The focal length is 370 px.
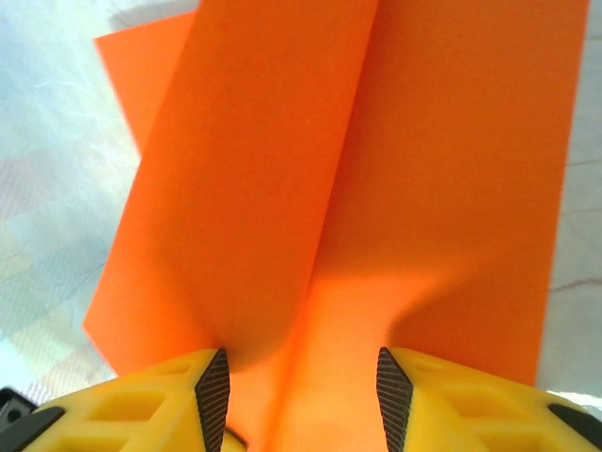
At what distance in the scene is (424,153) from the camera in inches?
2.61

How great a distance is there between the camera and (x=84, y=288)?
6.83 inches

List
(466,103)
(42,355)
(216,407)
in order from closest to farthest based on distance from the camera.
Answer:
(466,103), (216,407), (42,355)

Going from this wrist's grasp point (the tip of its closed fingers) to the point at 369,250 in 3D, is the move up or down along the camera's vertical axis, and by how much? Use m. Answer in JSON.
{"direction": "up", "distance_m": 0.030}

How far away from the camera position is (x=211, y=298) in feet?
0.293

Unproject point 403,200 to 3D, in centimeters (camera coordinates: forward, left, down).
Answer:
(7.1, -2.1, -0.5)

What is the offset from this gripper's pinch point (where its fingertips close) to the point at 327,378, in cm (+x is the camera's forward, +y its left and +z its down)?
(0.6, -0.7, 0.5)

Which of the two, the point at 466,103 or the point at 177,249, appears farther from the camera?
the point at 177,249

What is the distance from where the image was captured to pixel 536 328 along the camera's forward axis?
7.1 cm

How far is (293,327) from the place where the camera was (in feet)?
0.305

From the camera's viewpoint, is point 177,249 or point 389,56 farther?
point 177,249

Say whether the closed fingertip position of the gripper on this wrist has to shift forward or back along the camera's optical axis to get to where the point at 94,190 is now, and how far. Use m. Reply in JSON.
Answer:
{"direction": "forward", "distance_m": 0.037}

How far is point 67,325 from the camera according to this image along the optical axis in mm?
208

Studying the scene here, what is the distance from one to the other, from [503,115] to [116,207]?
4.68 inches

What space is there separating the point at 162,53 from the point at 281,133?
37 mm

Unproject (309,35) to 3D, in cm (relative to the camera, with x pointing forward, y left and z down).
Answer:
(6.6, -0.2, -3.5)

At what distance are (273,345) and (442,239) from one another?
0.161 ft

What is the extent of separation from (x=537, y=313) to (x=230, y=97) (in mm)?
74

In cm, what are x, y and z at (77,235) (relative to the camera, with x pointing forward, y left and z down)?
(15.2, 9.1, 0.4)

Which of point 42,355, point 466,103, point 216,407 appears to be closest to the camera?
point 466,103

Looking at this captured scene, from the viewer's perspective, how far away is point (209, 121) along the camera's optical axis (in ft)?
0.262

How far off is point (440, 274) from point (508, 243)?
1.4 cm

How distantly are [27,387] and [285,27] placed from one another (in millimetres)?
409

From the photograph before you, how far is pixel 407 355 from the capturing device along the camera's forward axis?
0.082m

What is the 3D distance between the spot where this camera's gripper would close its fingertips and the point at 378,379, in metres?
0.019

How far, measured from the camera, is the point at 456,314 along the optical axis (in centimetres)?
7.6

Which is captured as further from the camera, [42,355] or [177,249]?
[42,355]
